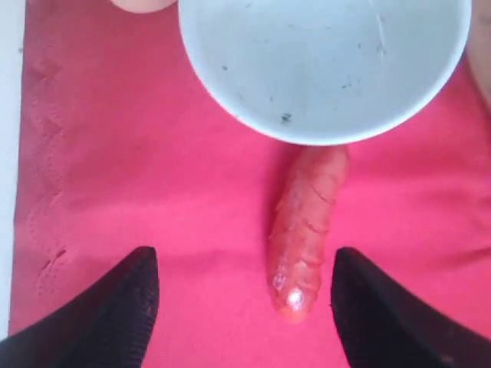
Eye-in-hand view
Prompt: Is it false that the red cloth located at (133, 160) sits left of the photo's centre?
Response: no

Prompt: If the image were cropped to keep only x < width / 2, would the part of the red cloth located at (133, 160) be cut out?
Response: no

